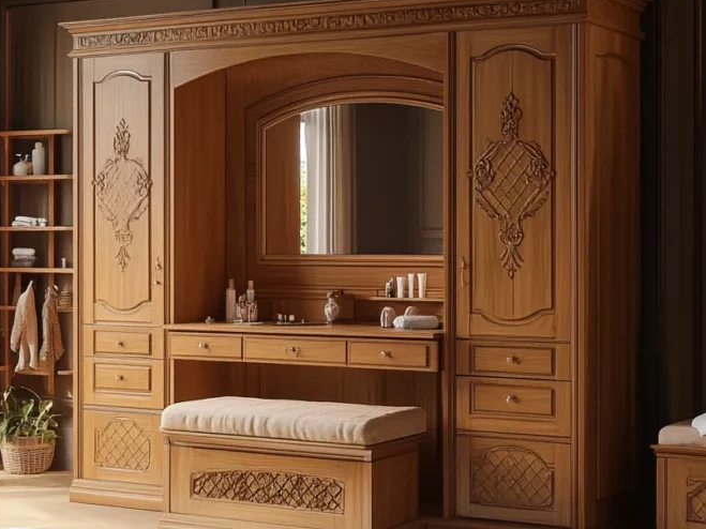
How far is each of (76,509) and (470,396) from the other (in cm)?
204

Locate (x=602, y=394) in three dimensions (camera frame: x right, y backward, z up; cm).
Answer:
(105, -606, -55)

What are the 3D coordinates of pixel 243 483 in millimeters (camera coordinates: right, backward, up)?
(-466, -6078, -935)

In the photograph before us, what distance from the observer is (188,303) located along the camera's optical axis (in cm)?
694

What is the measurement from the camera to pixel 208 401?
20.8 feet

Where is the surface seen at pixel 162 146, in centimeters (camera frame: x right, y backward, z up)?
(-91, -682, 57)

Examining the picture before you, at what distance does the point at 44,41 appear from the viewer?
808cm

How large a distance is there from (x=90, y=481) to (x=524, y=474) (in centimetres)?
223

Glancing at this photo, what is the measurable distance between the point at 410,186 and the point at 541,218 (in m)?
0.90

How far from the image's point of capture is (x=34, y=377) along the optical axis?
8.14 m

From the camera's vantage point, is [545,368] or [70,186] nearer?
[545,368]

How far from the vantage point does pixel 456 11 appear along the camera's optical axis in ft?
20.1

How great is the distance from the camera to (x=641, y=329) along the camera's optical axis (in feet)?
21.2

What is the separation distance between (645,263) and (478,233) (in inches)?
33.5

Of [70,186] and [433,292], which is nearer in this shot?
[433,292]

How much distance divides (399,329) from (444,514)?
83 centimetres

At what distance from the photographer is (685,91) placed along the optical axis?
6350 millimetres

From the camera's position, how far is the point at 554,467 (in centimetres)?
599

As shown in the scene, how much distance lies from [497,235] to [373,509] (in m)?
1.27

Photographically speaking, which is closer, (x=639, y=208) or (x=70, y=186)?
(x=639, y=208)

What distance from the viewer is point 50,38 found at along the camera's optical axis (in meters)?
8.07
